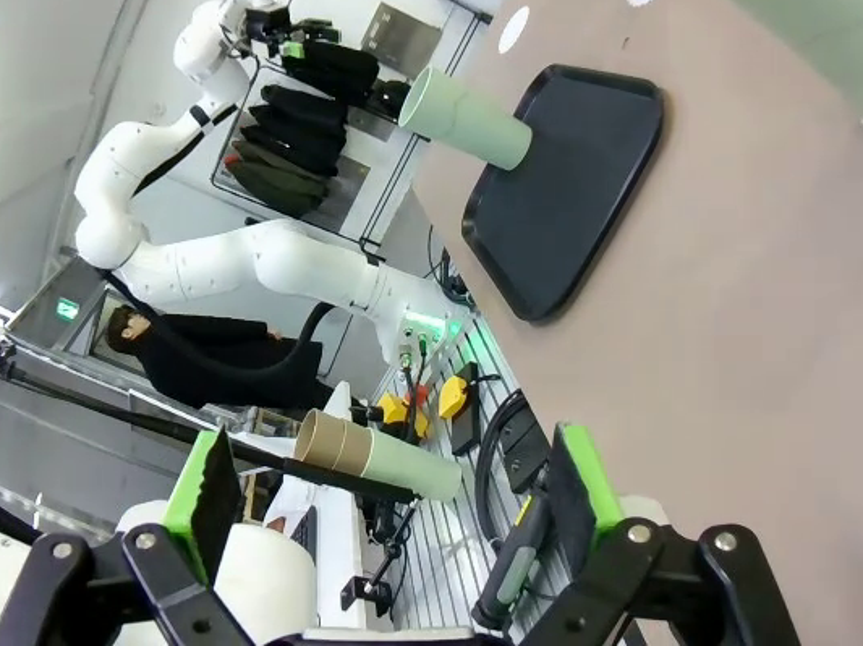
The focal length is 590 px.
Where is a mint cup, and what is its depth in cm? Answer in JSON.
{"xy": [444, 110], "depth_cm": 68.1}
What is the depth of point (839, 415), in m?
0.229
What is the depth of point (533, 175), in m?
0.682
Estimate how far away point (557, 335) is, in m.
0.517
